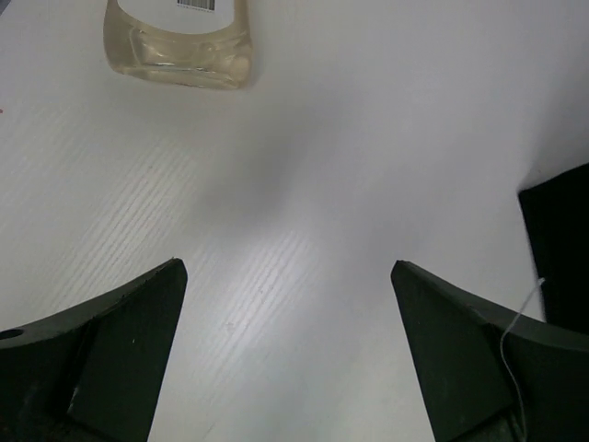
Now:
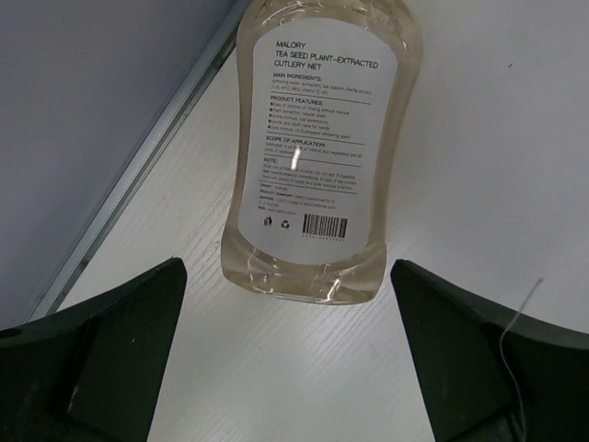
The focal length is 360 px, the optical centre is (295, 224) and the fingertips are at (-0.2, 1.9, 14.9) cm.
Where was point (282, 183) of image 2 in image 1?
out of view
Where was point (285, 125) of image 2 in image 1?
out of view
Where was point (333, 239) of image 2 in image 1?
[204, 11]
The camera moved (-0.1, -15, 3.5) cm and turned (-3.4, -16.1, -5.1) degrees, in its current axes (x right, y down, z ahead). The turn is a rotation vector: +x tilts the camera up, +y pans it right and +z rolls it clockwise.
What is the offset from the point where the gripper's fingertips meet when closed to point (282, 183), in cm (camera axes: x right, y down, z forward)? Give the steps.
In image 1: out of view, so can't triangulate
Depth ≈ 17.4 cm
Right of the camera = (x - centre x) · depth / focal length = (282 - 295) · 17.4 / 360 = -0.6 cm
Down from the camera = (y - centre y) · depth / focal length = (183 - 224) · 17.4 / 360 = -2.0 cm
From the fingertips = (right, down, depth) - fingertips = (-0.6, -2.0, 17.4) - (-0.2, 1.9, 14.9) = (-0.4, -3.9, 2.5) cm
Between the fingers? no
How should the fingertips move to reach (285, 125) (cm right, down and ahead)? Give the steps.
In image 1: out of view, so can't triangulate
Depth ≈ 16.9 cm
Right of the camera = (x - centre x) · depth / focal length = (285 - 295) · 16.9 / 360 = -0.5 cm
Down from the camera = (y - centre y) · depth / focal length = (125 - 224) · 16.9 / 360 = -4.6 cm
From the fingertips = (right, down, depth) - fingertips = (-0.5, -4.6, 16.9) - (-0.2, 1.9, 14.9) = (-0.3, -6.5, 2.0) cm
Between the fingers? no
